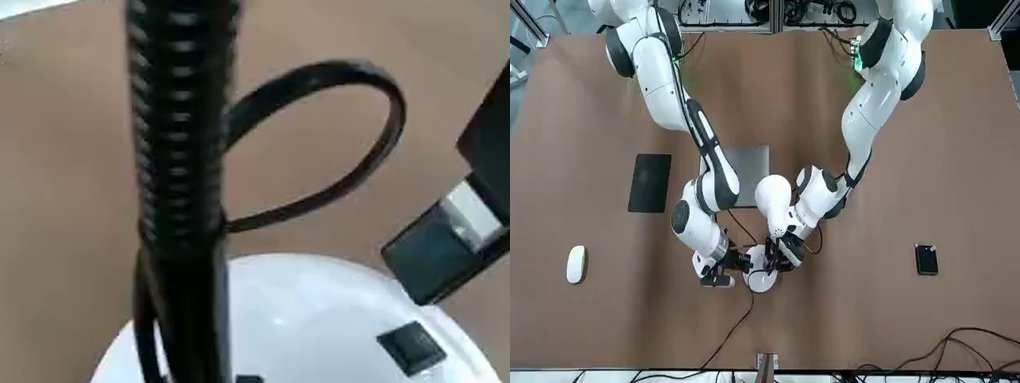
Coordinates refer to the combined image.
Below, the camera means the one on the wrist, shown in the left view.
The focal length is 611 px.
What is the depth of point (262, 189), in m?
0.275
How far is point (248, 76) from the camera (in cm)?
33.2
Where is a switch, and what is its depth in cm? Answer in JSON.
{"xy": [413, 350], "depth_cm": 20.4}
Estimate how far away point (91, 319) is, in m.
0.217
